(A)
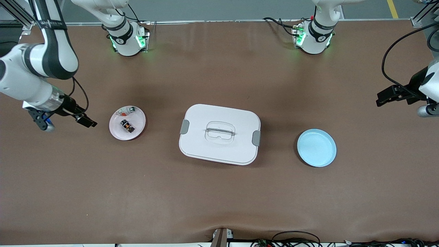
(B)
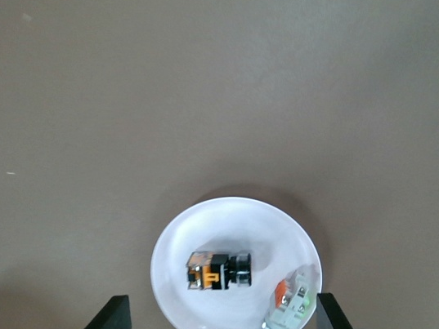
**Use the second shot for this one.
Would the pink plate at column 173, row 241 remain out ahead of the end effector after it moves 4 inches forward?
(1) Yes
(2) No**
1

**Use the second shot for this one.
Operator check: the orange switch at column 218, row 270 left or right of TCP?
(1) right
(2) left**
2

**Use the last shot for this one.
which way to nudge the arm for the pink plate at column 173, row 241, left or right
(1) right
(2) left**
2

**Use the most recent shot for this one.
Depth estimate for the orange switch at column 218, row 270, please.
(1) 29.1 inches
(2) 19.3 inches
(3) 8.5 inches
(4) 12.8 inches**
4

